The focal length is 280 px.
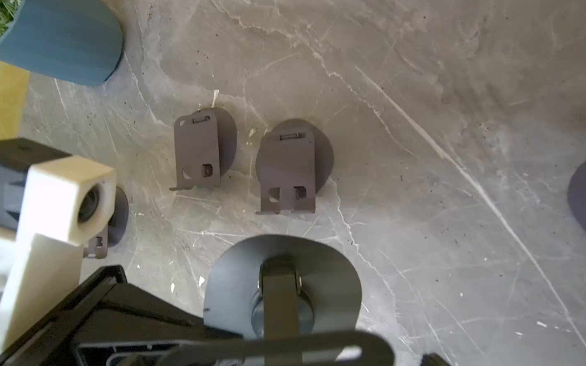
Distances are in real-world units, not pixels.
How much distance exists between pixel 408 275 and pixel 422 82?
170 mm

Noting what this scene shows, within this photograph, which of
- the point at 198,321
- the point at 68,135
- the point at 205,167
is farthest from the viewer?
the point at 68,135

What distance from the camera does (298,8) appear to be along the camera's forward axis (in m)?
0.330

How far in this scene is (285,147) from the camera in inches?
11.52

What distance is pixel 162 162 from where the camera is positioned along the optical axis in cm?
35.7

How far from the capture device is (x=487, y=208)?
0.251 meters

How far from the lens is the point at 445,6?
0.286 meters

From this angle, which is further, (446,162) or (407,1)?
(407,1)

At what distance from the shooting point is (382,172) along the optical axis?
280mm

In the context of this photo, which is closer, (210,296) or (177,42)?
(210,296)

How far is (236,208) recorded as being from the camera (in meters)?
0.319

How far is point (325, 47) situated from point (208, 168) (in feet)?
0.576

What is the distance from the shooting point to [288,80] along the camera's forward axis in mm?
322

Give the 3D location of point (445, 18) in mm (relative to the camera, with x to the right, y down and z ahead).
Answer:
(140, -141, 285)

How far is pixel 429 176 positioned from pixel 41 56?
44.0 cm

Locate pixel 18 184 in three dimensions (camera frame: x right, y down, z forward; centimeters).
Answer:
(-11.7, 0.1, 11.3)

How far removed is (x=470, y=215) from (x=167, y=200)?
329mm

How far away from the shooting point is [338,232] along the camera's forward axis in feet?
0.930

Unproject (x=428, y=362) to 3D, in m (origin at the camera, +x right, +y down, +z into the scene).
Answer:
(0.044, 0.055, 0.089)

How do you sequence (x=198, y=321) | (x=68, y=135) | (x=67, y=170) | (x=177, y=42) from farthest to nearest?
(x=68, y=135), (x=177, y=42), (x=198, y=321), (x=67, y=170)

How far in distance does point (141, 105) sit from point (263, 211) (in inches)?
9.25

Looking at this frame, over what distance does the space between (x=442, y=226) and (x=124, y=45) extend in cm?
45.5

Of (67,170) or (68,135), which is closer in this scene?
(67,170)
